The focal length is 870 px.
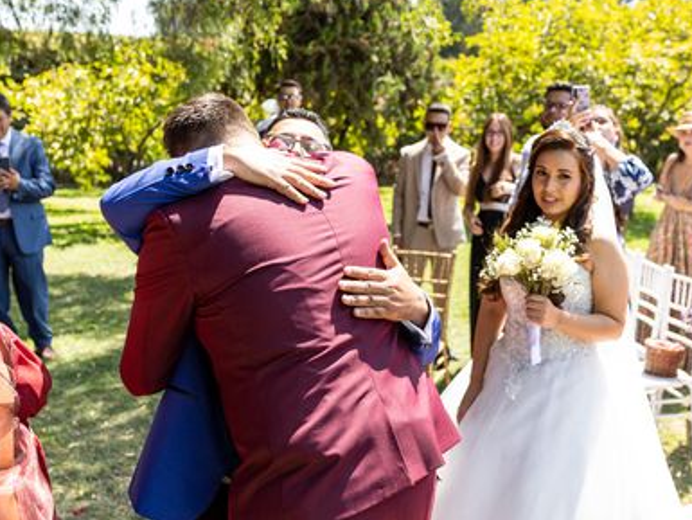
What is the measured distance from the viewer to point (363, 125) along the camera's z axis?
13128mm

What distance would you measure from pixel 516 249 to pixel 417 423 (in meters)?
1.23

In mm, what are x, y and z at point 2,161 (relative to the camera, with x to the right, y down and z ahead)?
(-2701, -775, 7050)

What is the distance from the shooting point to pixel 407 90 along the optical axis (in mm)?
13556

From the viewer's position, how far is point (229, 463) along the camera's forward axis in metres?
2.24

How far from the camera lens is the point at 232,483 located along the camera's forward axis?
6.83ft

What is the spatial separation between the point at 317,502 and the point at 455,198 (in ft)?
20.7

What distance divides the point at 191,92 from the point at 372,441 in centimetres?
826

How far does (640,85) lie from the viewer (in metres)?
14.6

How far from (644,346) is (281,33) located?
7.47 meters

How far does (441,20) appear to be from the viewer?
12.9 meters

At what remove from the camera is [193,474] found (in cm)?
220

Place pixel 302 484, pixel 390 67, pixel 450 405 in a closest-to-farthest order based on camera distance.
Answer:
pixel 302 484 < pixel 450 405 < pixel 390 67

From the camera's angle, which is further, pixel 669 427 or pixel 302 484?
pixel 669 427

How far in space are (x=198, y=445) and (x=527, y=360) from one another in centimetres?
150

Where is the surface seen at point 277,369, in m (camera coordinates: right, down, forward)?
(-0.15, 0.25, 1.97)

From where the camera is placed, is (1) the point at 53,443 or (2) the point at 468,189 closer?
(1) the point at 53,443

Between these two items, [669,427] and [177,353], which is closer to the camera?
[177,353]

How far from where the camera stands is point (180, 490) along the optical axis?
2194 mm

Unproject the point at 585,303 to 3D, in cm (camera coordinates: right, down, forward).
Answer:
(91, 16, 324)

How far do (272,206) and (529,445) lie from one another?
1.54 metres

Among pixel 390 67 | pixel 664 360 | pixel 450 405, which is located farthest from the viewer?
pixel 390 67

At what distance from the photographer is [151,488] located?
2195 mm
